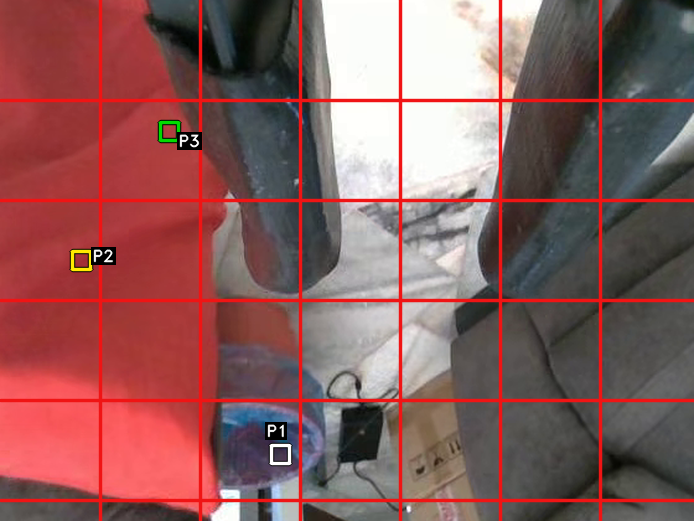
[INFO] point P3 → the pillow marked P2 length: 0.195 meters
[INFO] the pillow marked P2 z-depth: 0.358 meters
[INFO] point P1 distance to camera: 0.863 meters
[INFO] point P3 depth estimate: 0.502 meters
